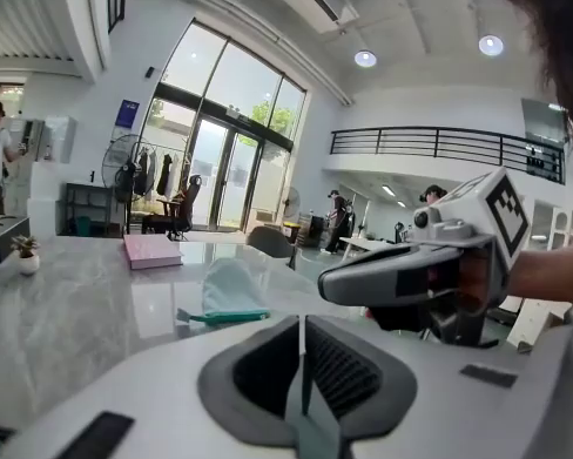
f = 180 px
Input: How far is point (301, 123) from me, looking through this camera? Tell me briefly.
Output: In camera coordinates, point (301, 123) has a depth of 4310 millimeters.
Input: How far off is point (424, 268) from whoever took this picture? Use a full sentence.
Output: Seen from the camera, point (424, 268) lies at a depth of 96 millimeters.
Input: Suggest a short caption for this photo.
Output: Gripper at a glossy table
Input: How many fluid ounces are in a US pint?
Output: There are 16 US fluid ounces in a US pint.
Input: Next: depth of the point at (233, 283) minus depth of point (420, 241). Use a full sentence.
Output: Along the depth axis, the point at (233, 283) lies beyond point (420, 241) by 271 millimeters.
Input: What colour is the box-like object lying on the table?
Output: It is pink.
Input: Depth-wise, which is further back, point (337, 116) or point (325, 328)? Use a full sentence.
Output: Of point (337, 116) and point (325, 328), the more distant from the viewpoint is point (337, 116).
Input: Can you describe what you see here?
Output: A gripper is held over a shiny grey table with a small potted plant, a pink box-like object and a pale cloth-like item on it, in a bright, high-ceilinged room with people in the background.
